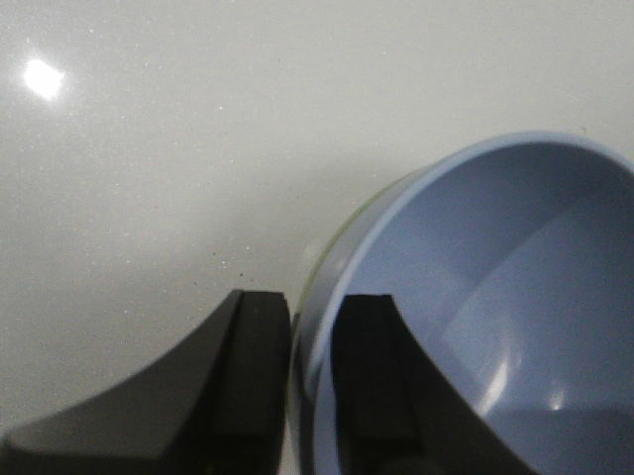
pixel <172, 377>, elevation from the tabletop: 12.1 cm
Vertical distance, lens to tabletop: 19.9 cm
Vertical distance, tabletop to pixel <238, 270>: 0.0 cm
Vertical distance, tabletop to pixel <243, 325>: 9.9 cm
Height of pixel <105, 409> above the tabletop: 12.8 cm
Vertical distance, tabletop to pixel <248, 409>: 12.3 cm
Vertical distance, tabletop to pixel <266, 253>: 0.0 cm
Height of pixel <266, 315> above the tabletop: 9.5 cm
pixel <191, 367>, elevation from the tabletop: 11.8 cm
